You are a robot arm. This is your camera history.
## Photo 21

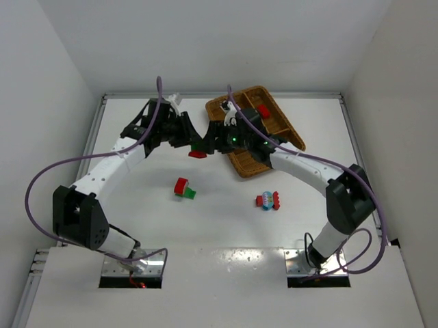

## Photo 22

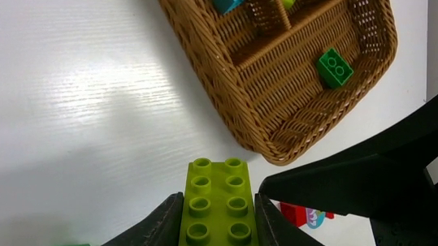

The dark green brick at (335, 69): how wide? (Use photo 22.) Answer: About 5.0 centimetres.
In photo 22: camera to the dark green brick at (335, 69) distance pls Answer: About 43.7 centimetres.
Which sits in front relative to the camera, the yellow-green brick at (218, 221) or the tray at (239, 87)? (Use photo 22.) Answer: The yellow-green brick.
